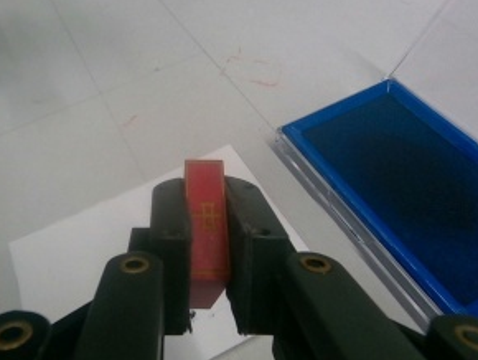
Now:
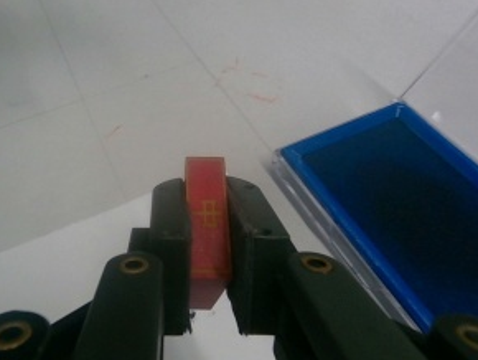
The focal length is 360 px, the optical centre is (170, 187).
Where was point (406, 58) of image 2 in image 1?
[398, 38]
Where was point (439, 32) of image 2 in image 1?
[429, 11]
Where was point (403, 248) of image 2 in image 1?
[393, 207]
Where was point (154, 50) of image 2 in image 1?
[162, 45]
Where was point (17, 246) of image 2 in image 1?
[53, 225]
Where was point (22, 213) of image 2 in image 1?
[54, 197]
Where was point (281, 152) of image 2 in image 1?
[282, 130]
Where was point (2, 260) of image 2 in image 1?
[41, 236]
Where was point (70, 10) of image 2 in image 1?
[82, 13]
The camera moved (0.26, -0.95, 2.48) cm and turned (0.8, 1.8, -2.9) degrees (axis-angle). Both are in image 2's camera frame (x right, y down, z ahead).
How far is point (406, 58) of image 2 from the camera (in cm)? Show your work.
In image 1: (398, 38)
Lens distortion: small
Corrected for the turn = (398, 38) rotated by (-0.8, -1.8, 2.9) degrees = (388, 58)
Shift in x = 388 - 406 = -18 px
Pixels from centre = 388 - 170 = 218 px
Depth = (focal length * move right - pixels from centre * move ahead) / shift = (360 * 0.26 - 218 * 2.48) / (-18) = (93.6 - 540.64) / (-18) = -447.04 / (-18) = 24.8 cm
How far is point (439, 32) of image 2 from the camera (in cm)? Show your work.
In image 1: (429, 11)
Lens distortion: small
Corrected for the turn = (429, 11) rotated by (-0.8, -1.8, 2.9) degrees = (419, 34)
Shift in x = 419 - 439 = -20 px
Pixels from centre = 419 - 170 = 249 px
Depth = (focal length * move right - pixels from centre * move ahead) / shift = (360 * 0.26 - 249 * 2.48) / (-20) = (93.6 - 617.52) / (-20) = -523.92 / (-20) = 26.2 cm
